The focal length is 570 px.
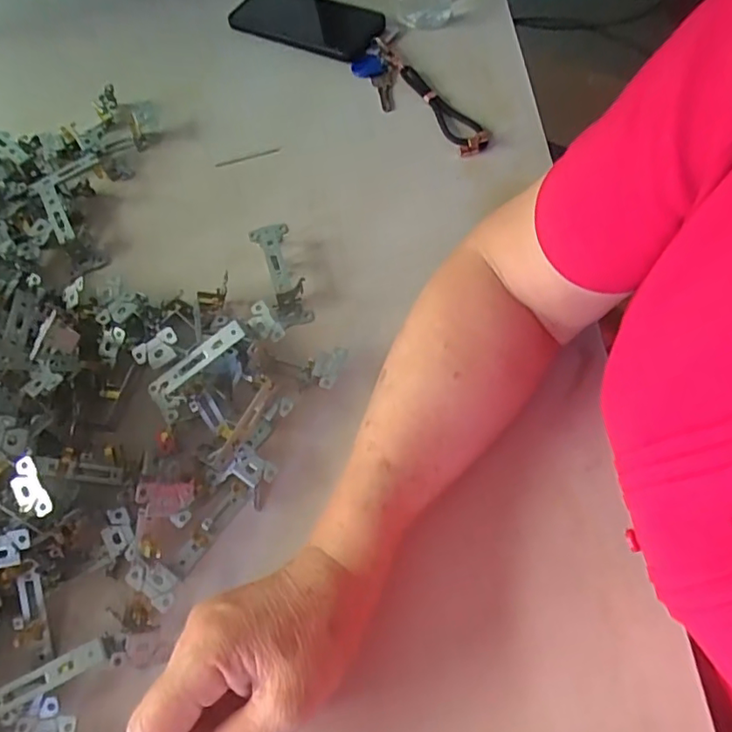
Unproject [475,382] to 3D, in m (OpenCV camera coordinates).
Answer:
(0.067, 0.010, 0.346)

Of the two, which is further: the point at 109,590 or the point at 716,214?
the point at 109,590

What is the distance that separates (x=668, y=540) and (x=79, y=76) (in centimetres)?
95.0

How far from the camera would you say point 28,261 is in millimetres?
459

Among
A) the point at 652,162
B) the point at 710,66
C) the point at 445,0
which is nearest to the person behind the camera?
the point at 710,66

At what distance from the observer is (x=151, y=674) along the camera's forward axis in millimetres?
334

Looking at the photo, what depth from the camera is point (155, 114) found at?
0.533 metres

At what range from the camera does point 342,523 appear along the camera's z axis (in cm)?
31.1

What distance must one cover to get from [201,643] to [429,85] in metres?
0.530

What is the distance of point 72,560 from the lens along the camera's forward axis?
35.5cm

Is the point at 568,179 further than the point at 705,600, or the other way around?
the point at 568,179

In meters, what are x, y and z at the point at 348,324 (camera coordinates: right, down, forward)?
(-0.014, -0.032, 0.439)

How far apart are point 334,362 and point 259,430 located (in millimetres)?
72

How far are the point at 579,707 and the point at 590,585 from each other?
0.066 metres

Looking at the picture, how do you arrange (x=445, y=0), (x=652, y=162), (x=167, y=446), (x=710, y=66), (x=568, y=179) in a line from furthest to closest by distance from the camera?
(x=445, y=0)
(x=167, y=446)
(x=568, y=179)
(x=652, y=162)
(x=710, y=66)

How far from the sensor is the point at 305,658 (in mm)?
268

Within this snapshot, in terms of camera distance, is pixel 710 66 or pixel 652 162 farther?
pixel 652 162

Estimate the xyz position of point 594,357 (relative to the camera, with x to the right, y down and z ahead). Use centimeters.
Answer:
(16.9, -0.6, 42.0)

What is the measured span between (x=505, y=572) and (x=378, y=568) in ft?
0.284

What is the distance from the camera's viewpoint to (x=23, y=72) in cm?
85.6

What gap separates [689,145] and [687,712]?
29.5cm

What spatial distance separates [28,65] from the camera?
839 mm

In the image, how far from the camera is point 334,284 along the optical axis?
0.462m
